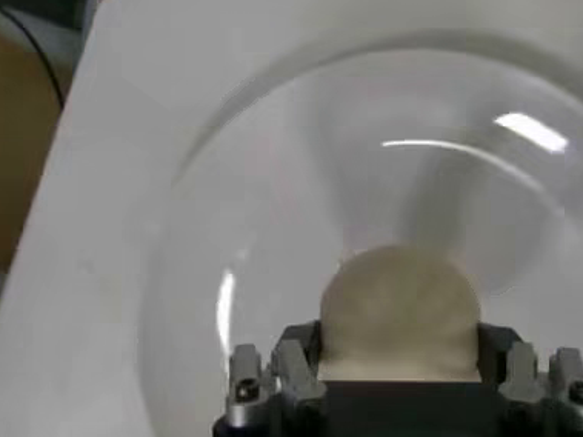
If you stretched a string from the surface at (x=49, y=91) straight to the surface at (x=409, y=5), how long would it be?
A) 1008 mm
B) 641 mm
A
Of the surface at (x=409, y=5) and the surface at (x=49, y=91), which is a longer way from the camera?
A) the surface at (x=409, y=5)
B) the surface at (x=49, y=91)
B
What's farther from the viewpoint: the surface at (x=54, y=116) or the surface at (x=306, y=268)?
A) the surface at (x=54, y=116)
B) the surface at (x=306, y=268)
A
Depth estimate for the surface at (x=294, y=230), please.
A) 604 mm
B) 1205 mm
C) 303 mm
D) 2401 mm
C
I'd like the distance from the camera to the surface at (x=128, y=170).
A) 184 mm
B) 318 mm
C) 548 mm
B
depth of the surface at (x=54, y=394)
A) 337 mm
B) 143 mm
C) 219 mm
A
